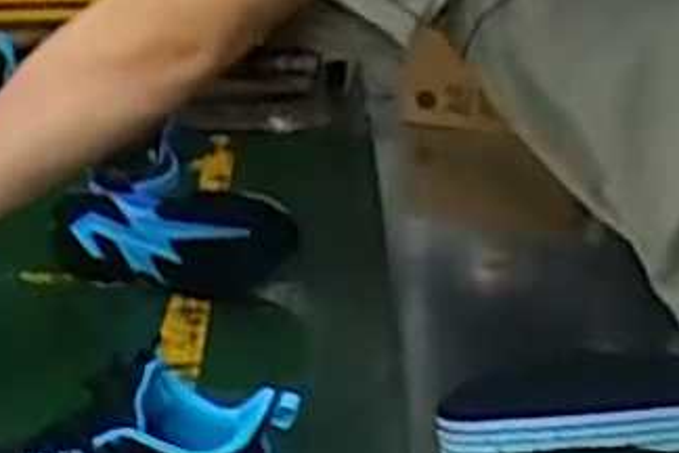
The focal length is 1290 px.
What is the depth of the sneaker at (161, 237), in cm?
119.5
